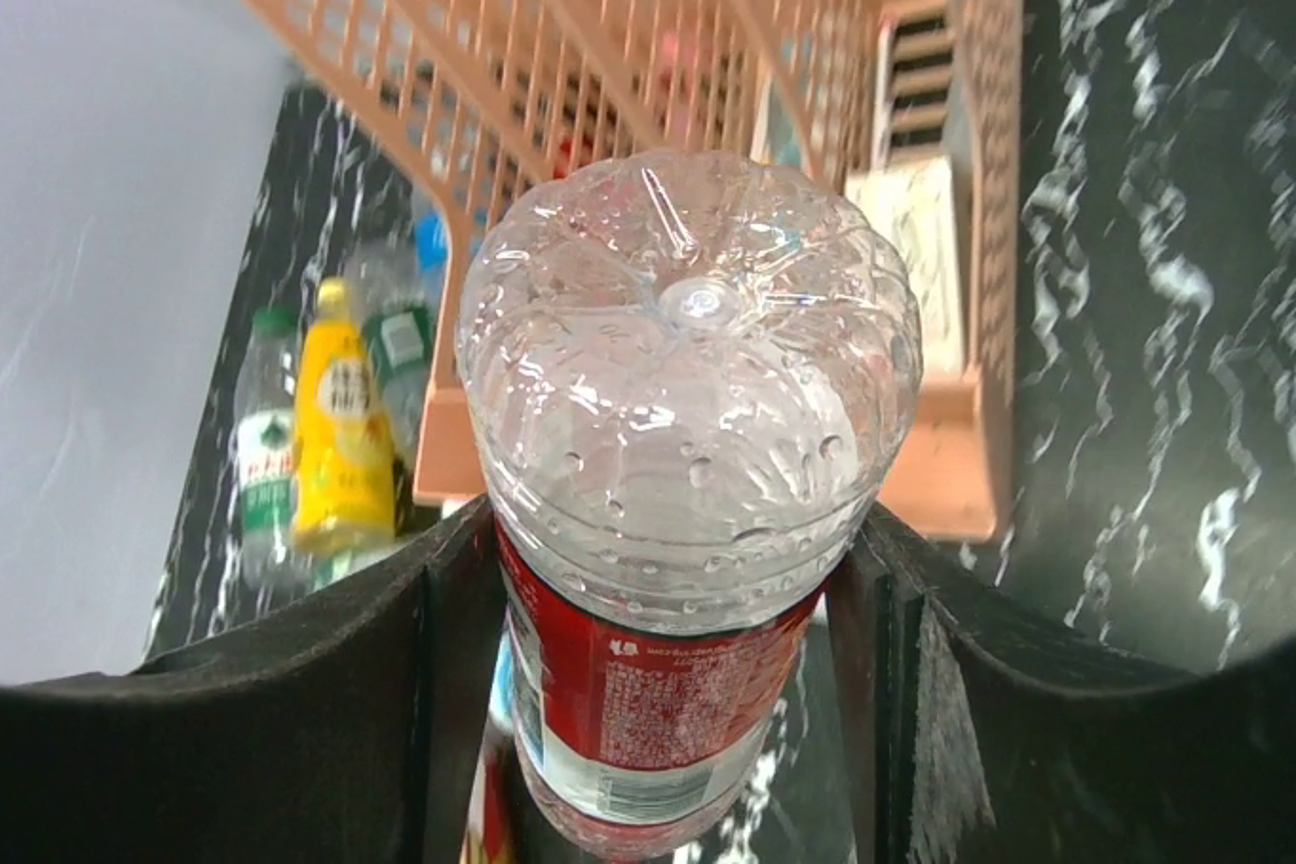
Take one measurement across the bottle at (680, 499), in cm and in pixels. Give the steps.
Actual size ~ 5.0 cm
Opposite edges: (499, 527), (885, 468)
Size in pixels = sqrt((885 - 499)**2 + (527 - 468)**2) = 390 px
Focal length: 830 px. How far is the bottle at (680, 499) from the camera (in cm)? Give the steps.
Depth = focal length * actual size / size in pixels = 830 * 5.0 / 390 = 10.6 cm
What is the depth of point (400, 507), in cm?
60.6
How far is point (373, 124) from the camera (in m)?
0.458
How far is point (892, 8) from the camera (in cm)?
48.4
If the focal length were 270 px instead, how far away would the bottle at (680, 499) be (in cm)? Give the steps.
Depth = focal length * actual size / size in pixels = 270 * 5.0 / 390 = 3.5 cm
